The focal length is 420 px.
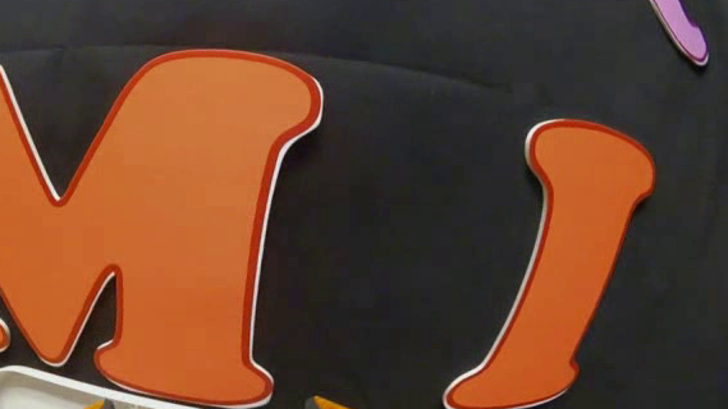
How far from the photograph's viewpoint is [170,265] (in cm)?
24.3

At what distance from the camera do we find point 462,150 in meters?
0.280

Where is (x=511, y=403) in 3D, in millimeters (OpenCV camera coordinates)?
(164, 205, 339)

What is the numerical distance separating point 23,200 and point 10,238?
38 mm

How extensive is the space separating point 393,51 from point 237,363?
0.272 m

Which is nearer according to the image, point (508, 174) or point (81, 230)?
point (81, 230)

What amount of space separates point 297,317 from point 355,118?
0.159m

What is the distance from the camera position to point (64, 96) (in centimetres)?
21.4

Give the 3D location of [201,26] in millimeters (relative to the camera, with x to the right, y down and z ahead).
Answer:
(-97, -138, 236)

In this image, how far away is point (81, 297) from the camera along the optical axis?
9.19 inches

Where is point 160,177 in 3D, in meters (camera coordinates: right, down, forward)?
(-0.126, -0.021, 0.233)

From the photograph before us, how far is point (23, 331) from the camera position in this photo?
0.230m

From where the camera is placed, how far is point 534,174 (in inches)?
11.58

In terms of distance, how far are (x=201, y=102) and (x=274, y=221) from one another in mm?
99

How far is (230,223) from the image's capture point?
0.814 feet

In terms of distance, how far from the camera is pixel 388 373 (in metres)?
0.306

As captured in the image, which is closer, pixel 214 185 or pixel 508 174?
pixel 214 185

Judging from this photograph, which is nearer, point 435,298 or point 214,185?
point 214,185

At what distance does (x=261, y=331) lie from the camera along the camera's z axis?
275 millimetres

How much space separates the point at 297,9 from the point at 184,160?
5.51 inches

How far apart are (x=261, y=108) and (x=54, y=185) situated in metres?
0.157
